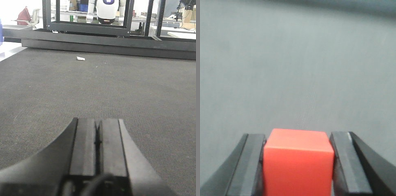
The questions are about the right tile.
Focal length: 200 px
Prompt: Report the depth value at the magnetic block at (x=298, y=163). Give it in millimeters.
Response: approx. 95 mm

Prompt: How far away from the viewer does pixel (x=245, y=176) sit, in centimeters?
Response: approx. 8 cm

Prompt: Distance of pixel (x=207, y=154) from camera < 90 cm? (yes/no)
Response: yes

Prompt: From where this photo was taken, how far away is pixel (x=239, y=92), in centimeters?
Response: approx. 49 cm

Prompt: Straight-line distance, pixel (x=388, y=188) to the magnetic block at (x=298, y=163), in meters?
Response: approx. 0.04 m

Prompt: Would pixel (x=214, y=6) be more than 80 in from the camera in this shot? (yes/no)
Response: no

